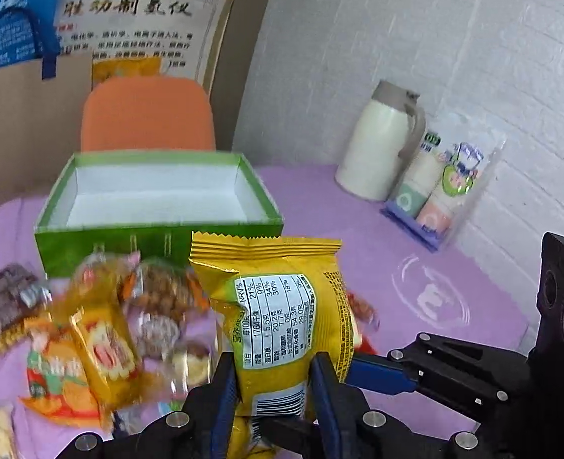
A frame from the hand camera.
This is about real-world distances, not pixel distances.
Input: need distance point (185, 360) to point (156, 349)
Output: 36 millimeters
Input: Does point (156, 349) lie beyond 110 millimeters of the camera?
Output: yep
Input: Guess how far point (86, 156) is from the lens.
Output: 401 millimeters
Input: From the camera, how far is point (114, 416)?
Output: 149 millimeters
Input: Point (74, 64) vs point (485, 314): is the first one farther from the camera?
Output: yep
